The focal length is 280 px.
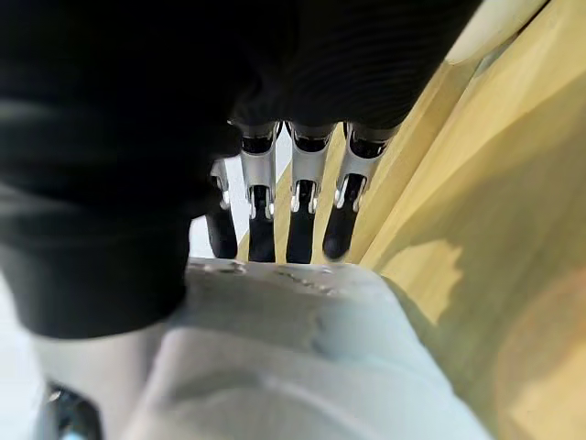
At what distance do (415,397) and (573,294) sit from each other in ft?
0.090

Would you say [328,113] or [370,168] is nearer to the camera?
[328,113]

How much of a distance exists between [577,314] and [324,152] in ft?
0.350

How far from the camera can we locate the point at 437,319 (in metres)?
0.063

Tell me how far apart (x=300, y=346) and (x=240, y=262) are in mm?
41

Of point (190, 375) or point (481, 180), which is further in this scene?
point (481, 180)

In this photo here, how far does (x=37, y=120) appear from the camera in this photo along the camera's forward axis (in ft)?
0.119

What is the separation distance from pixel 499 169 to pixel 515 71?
0.186 feet

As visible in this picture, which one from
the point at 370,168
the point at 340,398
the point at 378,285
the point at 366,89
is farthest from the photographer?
the point at 370,168

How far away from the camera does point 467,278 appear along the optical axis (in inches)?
2.40

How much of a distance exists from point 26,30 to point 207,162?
2.9 centimetres

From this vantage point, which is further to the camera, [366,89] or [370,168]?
[370,168]

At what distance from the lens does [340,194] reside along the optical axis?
15.7 centimetres

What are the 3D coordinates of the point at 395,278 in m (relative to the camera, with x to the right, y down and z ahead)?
(0.042, 0.019, 0.105)

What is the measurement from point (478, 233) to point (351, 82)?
46mm

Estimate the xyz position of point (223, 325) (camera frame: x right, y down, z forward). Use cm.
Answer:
(-1.3, 2.0, 5.9)

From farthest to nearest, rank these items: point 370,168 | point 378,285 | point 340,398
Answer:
1. point 370,168
2. point 378,285
3. point 340,398

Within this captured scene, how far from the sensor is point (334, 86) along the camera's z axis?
0.208 feet

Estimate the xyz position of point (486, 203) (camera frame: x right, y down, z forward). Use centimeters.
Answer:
(5.1, -0.7, 7.0)

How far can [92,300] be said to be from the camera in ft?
0.159

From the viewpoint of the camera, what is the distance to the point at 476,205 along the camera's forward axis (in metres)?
0.075

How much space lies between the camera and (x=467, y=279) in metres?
0.061

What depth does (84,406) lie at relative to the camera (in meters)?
0.051
